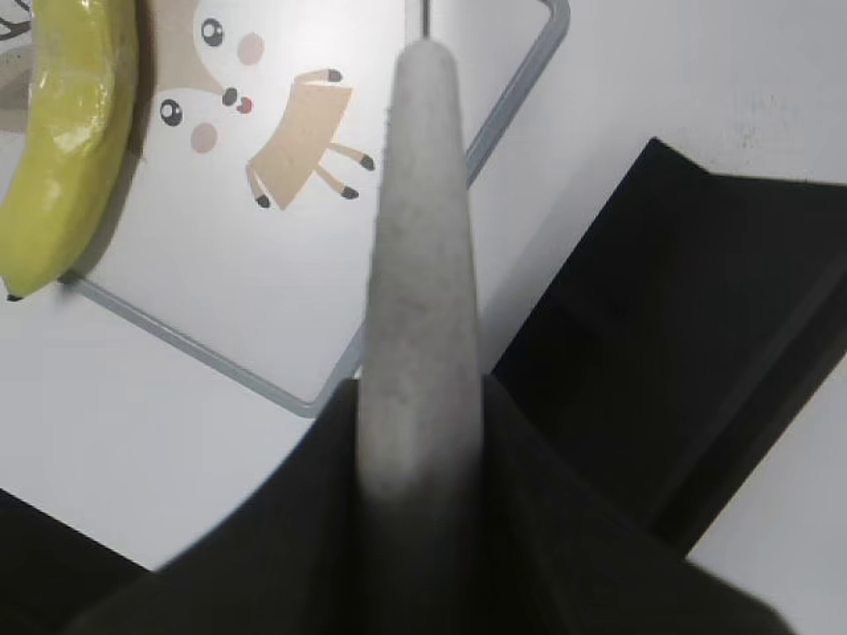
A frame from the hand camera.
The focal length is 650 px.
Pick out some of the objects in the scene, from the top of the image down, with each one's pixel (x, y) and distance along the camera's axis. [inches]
- yellow toy banana: [85, 76], 9.8 in
- white cutting board: [207, 234], 11.5 in

